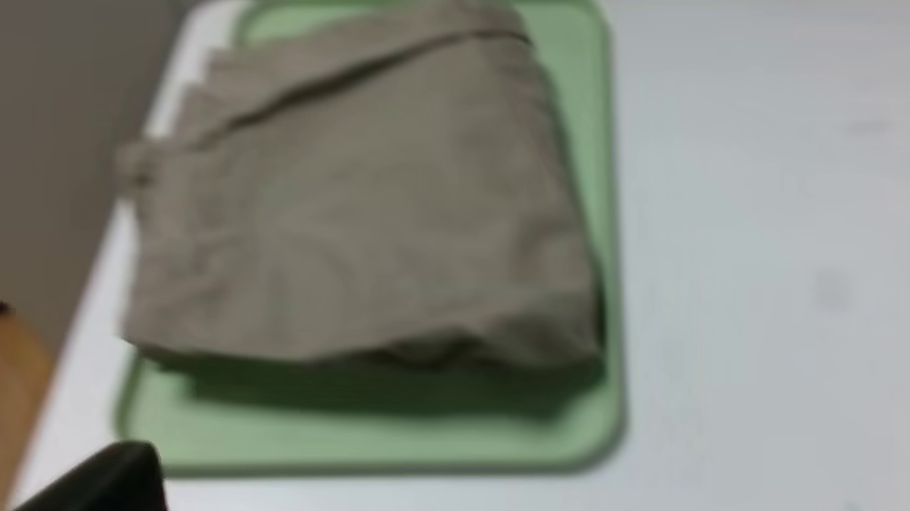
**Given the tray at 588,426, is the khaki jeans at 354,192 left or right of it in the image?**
left

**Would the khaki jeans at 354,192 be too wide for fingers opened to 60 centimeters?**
No

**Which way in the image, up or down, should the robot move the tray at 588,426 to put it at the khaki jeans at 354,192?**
up

